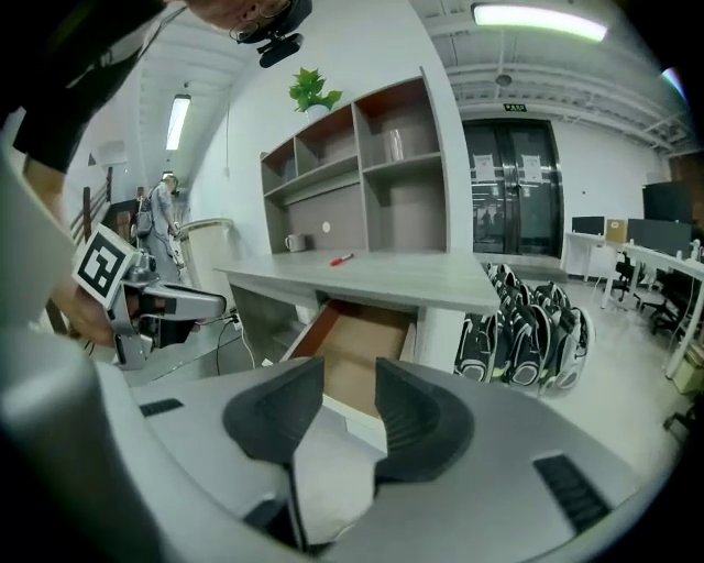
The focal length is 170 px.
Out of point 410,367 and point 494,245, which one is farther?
point 494,245

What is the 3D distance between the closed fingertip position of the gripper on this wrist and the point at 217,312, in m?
0.171

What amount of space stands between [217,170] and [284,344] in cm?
220.5

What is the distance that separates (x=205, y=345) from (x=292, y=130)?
1349mm

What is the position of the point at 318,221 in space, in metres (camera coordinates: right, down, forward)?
(-0.164, -0.291, 0.813)

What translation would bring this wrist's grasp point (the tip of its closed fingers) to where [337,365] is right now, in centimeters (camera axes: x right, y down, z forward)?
(-1.8, 10.6, 17.6)

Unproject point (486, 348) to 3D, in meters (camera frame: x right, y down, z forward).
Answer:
(0.623, 0.319, 0.605)

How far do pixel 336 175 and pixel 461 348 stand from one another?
98.0cm

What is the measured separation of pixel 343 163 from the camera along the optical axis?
0.527 m

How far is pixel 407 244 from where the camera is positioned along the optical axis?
59.7 cm

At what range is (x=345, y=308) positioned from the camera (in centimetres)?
39.4

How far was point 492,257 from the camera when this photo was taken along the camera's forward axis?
2325 millimetres

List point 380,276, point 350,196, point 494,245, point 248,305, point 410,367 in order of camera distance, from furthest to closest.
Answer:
point 494,245, point 248,305, point 350,196, point 380,276, point 410,367

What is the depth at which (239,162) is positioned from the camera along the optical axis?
1143mm

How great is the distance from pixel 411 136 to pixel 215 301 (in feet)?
2.351

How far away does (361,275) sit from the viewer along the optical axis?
0.936 ft

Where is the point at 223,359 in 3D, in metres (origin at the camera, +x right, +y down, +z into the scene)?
(-0.723, 0.459, 0.759)

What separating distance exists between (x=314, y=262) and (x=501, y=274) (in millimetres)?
1498

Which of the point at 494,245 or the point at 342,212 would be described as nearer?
the point at 342,212

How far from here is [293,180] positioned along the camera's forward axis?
0.649 metres

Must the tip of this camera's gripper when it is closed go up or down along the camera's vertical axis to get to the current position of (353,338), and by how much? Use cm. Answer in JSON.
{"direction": "down", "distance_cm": 6.6}

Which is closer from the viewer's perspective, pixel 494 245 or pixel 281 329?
pixel 281 329

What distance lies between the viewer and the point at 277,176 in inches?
32.60

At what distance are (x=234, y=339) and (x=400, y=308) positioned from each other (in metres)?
1.018

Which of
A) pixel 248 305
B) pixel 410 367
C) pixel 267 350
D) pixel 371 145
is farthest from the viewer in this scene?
pixel 267 350

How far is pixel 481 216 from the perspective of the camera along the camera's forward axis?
2.351 m

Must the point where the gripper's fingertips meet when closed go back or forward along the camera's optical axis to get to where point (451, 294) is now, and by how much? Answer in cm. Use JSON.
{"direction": "forward", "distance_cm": 6.6}
